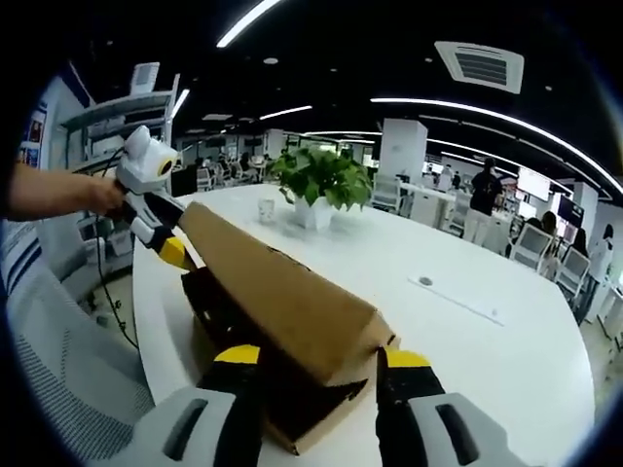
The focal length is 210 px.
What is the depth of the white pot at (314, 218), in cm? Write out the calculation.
Physical span ≈ 14.7 cm
Opposite edges: (295, 213), (334, 213)
Span in pixels = 334 − 295 = 39 px
Distance from the camera = focal length × physical span / span in pixels = 210 × 14.7 / 39 = 79.2 cm
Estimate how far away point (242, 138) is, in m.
5.678
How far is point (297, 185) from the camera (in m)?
0.658
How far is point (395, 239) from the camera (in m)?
0.743
